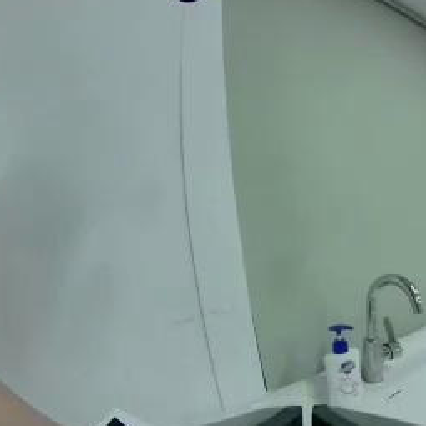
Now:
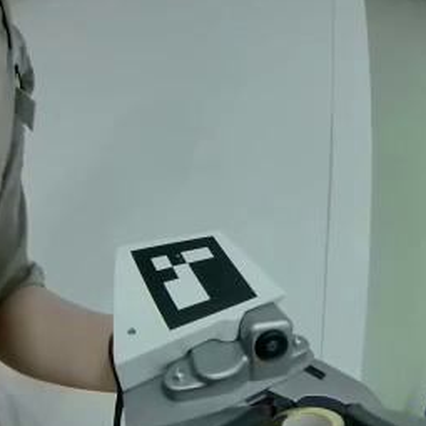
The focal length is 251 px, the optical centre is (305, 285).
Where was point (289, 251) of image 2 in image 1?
[145, 203]
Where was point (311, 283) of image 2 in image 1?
[175, 234]
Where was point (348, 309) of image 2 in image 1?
[222, 257]
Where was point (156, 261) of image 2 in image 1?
moved
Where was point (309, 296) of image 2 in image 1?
[175, 249]
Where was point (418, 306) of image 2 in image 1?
[307, 253]
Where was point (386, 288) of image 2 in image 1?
[269, 238]
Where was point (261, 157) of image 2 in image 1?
[106, 112]
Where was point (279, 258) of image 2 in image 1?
[135, 212]
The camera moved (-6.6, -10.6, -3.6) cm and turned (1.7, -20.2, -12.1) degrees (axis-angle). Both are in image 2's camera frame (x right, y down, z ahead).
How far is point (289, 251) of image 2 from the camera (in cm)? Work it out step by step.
In image 1: (145, 203)
Lens distortion: too large to triangulate
Depth ~ 50.7 cm
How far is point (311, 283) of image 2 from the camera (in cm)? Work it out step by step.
In image 1: (175, 234)
Lens distortion: too large to triangulate
Depth ~ 51.6 cm
